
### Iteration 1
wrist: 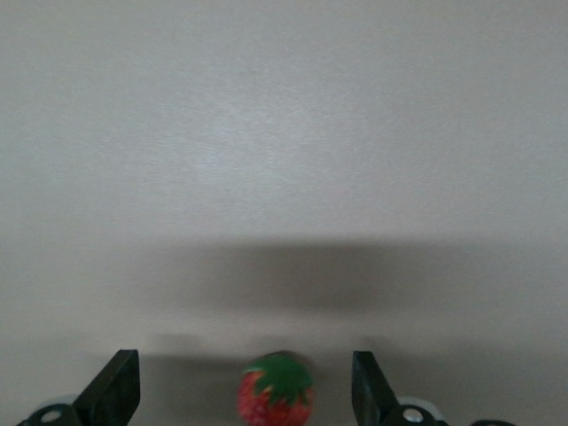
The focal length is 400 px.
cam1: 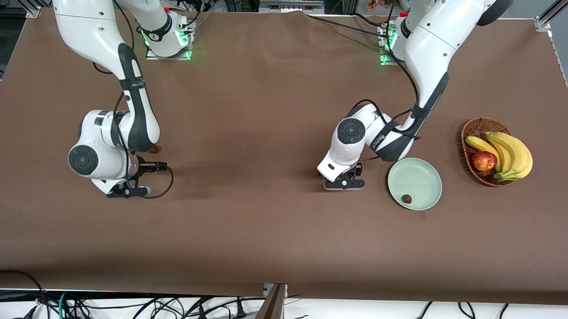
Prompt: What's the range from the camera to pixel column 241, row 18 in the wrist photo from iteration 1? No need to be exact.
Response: I'd estimate 18 cm.

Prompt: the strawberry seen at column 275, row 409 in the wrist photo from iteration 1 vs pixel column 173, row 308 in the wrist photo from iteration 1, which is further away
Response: My answer is pixel column 173, row 308 in the wrist photo from iteration 1.


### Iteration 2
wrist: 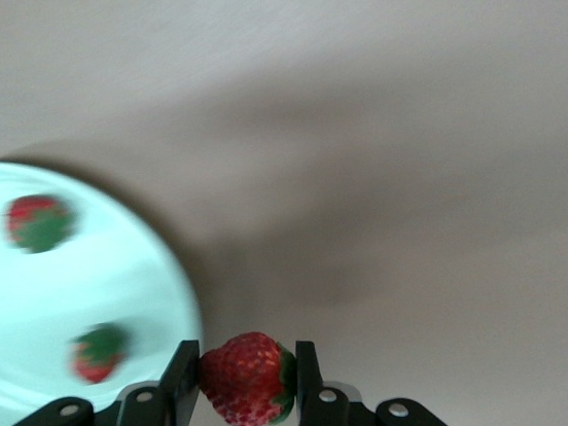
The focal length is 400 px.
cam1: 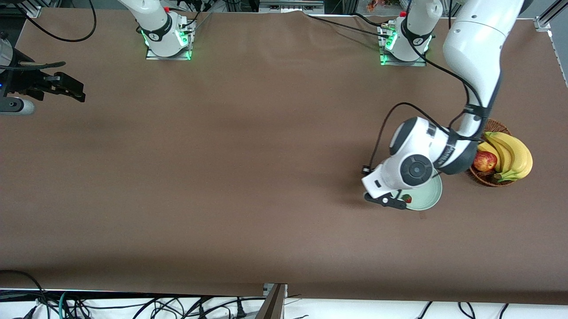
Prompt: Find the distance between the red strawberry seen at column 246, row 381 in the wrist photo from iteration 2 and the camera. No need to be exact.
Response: Maybe 14 cm.

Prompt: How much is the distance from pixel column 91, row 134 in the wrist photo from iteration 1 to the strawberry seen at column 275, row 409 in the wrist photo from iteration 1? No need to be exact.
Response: ~14 cm

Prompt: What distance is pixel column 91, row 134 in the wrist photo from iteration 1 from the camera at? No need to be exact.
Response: Approximately 18 cm.

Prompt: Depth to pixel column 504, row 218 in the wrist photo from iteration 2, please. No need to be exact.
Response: Around 24 cm.

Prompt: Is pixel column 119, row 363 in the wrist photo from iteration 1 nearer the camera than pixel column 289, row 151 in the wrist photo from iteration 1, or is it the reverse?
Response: Pixel column 119, row 363 in the wrist photo from iteration 1.

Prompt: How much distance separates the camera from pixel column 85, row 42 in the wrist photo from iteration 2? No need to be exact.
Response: The camera is 20 cm from pixel column 85, row 42 in the wrist photo from iteration 2.

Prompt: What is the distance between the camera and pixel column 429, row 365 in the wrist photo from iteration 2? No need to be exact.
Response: Roughly 27 cm.

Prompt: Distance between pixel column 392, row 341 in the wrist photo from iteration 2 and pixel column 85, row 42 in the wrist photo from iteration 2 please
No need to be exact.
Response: 25 cm

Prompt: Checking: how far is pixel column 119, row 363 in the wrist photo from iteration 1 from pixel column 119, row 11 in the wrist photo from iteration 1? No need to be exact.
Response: That's roughly 15 cm.

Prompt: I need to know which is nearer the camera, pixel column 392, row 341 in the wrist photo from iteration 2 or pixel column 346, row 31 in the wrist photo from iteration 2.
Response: That would be pixel column 346, row 31 in the wrist photo from iteration 2.

